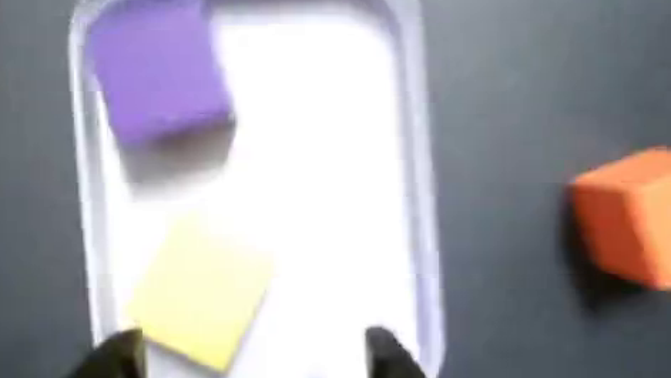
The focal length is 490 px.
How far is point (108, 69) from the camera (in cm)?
9.5
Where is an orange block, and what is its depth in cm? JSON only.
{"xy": [664, 218], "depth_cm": 10.1}
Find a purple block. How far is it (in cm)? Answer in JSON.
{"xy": [157, 67], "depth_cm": 9.5}
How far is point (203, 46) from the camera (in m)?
0.096
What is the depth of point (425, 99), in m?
0.113
